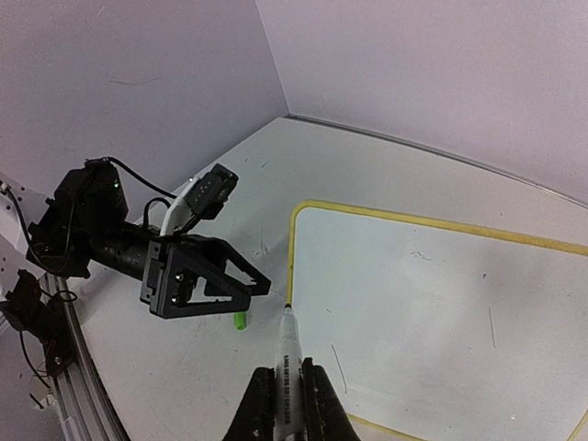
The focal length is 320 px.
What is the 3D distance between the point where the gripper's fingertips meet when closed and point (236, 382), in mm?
308

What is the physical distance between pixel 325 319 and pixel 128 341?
1.152ft

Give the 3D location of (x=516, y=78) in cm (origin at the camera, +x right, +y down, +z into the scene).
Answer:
(37.3, -23.1, 38.4)

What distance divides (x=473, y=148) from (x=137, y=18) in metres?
0.74

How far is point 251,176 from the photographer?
0.68 m

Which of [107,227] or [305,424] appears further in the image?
[107,227]

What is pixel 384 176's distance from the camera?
1.842 feet

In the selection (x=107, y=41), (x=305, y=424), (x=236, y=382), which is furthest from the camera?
(x=107, y=41)

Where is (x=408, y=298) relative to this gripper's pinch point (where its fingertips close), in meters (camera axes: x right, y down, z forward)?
(0.089, 0.007, 0.129)

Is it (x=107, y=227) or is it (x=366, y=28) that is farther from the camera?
(x=366, y=28)

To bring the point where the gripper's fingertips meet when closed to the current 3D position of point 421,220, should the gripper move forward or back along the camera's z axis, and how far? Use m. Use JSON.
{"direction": "forward", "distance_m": 0.115}

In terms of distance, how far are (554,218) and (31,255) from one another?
2.369ft

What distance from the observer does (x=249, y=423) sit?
0.06m

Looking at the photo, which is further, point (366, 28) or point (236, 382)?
point (366, 28)

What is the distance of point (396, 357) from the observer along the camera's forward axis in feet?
0.77

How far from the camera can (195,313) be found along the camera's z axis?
26.3cm

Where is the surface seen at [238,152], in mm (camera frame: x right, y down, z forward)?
(-122, -170, 778)

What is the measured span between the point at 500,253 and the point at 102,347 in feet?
1.82

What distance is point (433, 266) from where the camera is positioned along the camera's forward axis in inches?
8.22

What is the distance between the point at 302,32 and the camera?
0.66m

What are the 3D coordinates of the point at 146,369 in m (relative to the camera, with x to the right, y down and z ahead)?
(-0.204, 0.216, 0.394)

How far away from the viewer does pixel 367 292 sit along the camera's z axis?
241 mm

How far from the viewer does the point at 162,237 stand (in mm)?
276

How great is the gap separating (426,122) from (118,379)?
0.73m

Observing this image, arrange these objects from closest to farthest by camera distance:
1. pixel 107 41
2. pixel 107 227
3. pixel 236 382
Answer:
pixel 107 227
pixel 236 382
pixel 107 41

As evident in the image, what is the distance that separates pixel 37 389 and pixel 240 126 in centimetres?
76.9

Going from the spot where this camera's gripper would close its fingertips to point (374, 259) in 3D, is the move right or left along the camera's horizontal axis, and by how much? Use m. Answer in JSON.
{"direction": "right", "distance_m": 0.064}
